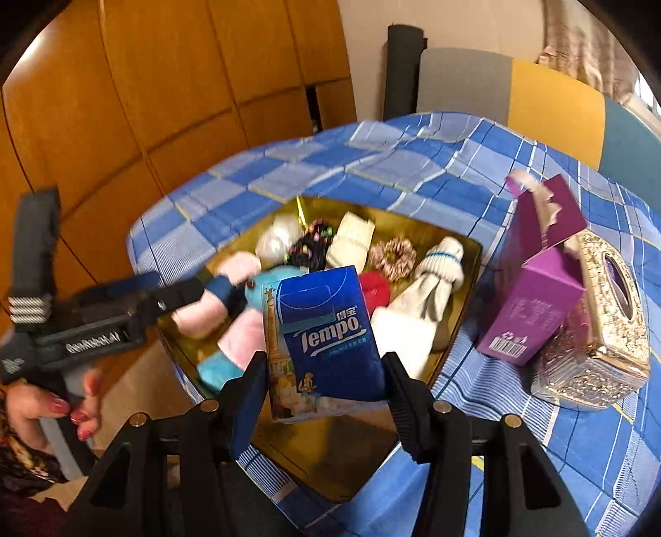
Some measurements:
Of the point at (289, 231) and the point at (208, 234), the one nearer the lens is the point at (289, 231).
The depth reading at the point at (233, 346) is 8.7 inches.
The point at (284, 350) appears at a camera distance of 4.3 inches.
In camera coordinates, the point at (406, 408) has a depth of 3.2 inches.
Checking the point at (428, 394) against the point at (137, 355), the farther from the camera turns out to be the point at (137, 355).
